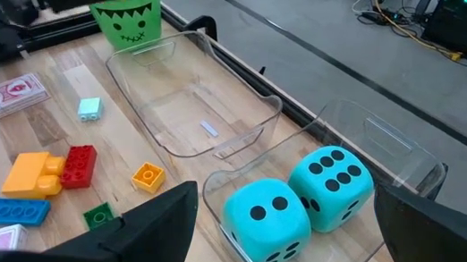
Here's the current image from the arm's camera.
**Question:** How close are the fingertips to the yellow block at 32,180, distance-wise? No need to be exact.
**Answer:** 42 cm

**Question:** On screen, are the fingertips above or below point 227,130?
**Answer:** below

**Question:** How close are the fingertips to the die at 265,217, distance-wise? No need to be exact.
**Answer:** 21 cm

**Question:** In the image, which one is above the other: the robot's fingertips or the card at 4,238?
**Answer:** the robot's fingertips

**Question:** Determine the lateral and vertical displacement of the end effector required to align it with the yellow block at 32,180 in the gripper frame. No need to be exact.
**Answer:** 31 cm left, 12 cm down

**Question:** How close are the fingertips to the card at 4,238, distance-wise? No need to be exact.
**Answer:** 40 cm

